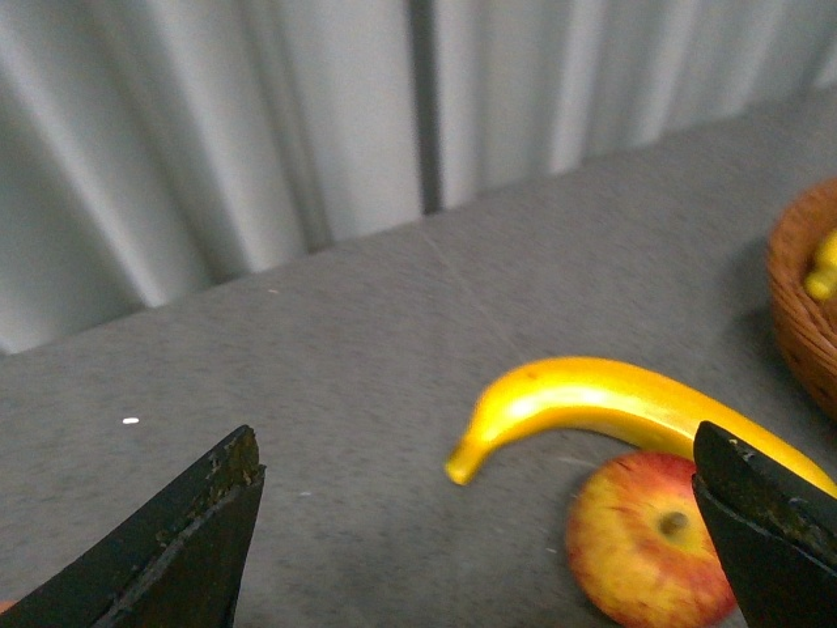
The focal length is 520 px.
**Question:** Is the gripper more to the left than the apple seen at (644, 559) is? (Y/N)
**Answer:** Y

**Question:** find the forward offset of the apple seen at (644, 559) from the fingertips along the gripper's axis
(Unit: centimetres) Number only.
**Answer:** 5

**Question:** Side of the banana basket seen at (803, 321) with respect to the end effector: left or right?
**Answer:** right

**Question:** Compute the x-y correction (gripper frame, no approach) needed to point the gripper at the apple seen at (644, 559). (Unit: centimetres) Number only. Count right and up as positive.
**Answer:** [8, -11]

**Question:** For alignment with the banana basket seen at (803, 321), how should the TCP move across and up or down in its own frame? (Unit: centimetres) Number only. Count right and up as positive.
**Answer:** [21, -7]

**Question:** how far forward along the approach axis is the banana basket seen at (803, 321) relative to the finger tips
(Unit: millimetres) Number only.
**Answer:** 172

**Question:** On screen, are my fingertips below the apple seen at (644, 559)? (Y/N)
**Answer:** N

